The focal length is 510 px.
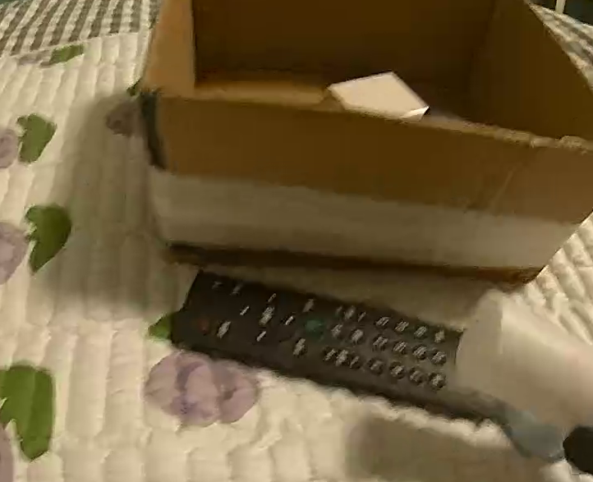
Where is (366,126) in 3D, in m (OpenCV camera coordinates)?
(0.027, -0.044, 0.189)

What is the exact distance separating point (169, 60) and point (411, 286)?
16.5 centimetres

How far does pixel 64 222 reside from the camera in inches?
10.17

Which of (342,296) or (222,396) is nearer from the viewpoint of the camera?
(222,396)

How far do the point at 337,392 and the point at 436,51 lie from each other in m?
0.280

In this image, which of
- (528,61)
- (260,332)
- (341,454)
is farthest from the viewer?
(528,61)

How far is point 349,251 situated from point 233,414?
100mm

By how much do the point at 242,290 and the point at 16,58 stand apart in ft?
1.083

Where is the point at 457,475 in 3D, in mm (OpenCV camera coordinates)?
(70, 90, 184)

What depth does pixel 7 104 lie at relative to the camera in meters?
0.327

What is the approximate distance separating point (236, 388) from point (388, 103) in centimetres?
21.0

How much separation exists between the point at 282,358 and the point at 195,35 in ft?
0.810

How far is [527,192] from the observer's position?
0.216 metres

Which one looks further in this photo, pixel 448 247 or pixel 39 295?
pixel 448 247

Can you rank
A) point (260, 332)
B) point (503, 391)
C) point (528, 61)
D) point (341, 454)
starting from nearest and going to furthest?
point (503, 391), point (341, 454), point (260, 332), point (528, 61)

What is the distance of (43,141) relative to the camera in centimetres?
30.3

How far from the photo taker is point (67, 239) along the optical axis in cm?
25.0

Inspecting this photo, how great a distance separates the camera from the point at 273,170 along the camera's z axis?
20.6cm

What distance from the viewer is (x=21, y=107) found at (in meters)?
0.326

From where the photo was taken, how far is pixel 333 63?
0.372 meters

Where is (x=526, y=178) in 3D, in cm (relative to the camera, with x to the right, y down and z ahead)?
(10.2, -3.3, 21.0)

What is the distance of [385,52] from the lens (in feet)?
1.200

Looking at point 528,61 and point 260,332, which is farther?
point 528,61
